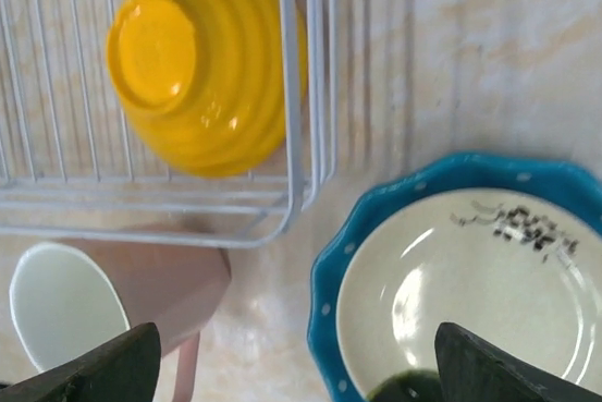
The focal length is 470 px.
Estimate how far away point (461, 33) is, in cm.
24.3
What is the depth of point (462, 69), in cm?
24.7
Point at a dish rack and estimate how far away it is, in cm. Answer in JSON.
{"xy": [20, 158], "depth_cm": 37.8}
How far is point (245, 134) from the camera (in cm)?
24.8
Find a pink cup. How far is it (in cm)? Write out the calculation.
Pixel: (94, 288)
Edges: (10, 285), (197, 347)
Apparent span = √((197 − 10)² + (347 − 285)²) = 197 px
Physical span ≈ 11.1 cm
Depth = focal length × physical span ÷ apparent span = 470 × 11.1 ÷ 197 = 26.5 cm
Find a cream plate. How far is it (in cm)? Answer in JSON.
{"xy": [484, 260], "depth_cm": 25.1}
